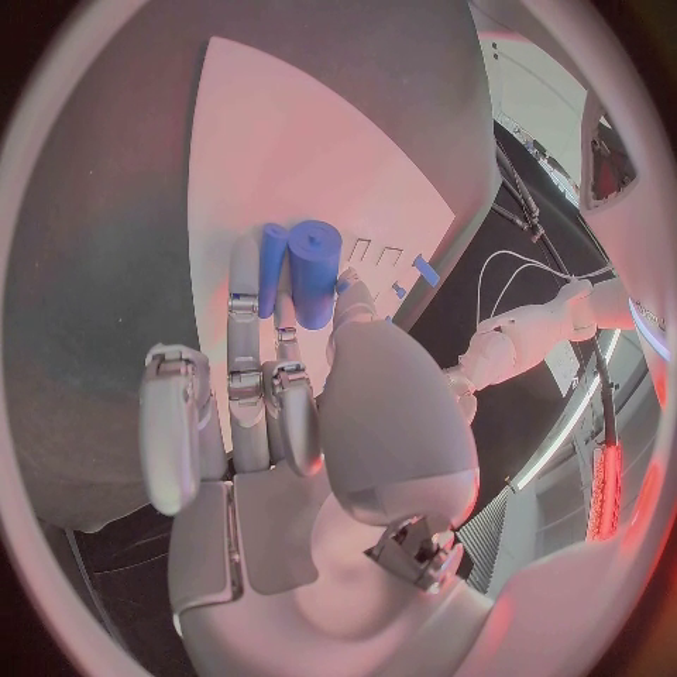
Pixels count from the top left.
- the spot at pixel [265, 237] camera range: 0.092 m
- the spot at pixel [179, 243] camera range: 0.072 m
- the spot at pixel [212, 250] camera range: 0.084 m
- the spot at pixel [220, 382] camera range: 0.156 m
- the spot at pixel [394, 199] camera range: 0.150 m
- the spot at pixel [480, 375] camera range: 0.311 m
